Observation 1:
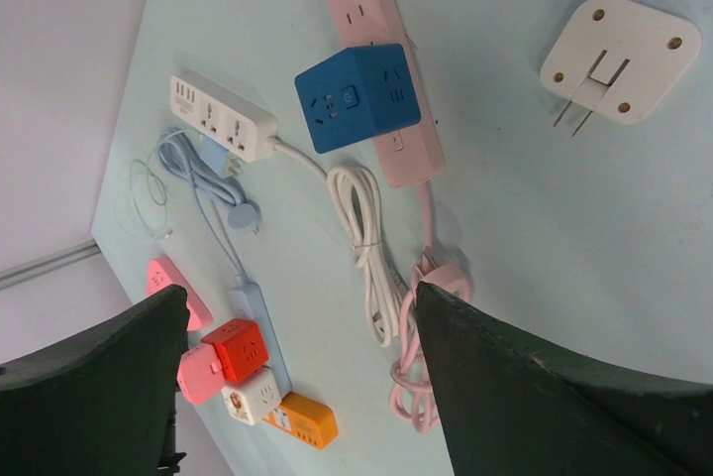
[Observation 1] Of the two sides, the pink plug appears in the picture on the left.
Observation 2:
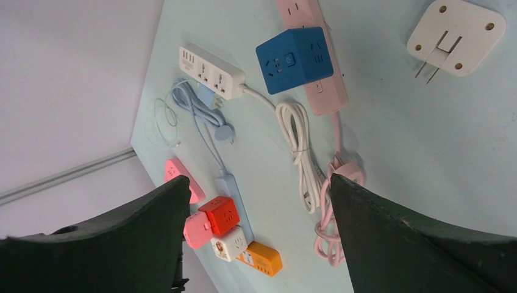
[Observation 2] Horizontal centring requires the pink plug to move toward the right.
